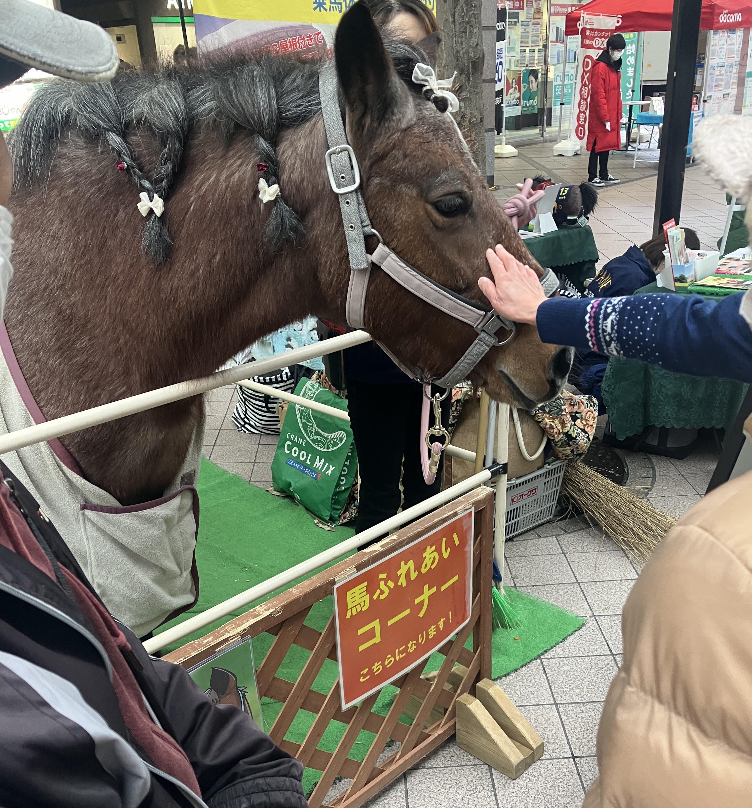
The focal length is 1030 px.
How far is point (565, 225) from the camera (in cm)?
520.1
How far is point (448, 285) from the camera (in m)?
2.475
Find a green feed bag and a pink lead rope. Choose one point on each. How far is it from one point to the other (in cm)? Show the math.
Green feed bag: at (315, 455), depth ≈ 426.7 cm
Pink lead rope: at (424, 435), depth ≈ 306.6 cm
Gap in the image plane ≈ 41.2 cm
Depth gap = 426.7 − 306.6 = 120.1 cm
Straight-line distance = √(gap in the image plane² + depth gap²) = √(41.2² + 120.1²) = 127.0 cm
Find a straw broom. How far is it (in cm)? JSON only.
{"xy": [616, 511], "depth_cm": 406.3}
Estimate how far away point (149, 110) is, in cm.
239.5
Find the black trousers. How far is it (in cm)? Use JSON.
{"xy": [390, 447], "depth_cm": 323.3}
